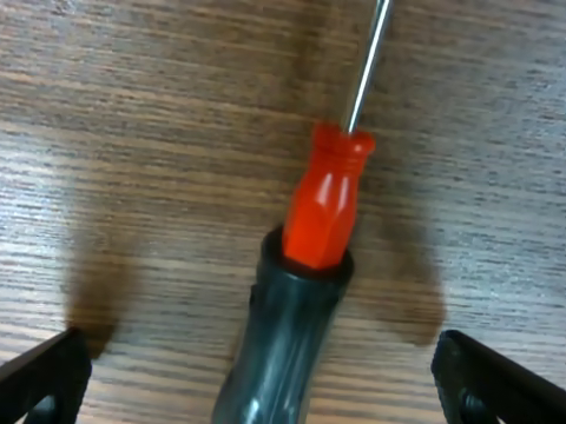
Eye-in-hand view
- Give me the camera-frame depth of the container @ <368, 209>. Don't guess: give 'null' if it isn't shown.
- null
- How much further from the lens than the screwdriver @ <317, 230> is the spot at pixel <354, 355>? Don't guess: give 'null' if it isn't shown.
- The spot at pixel <354, 355> sits 33 millimeters further back.
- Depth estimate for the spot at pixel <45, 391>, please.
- It's about 75 millimeters away.
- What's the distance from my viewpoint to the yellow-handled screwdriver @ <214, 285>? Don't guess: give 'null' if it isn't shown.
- null
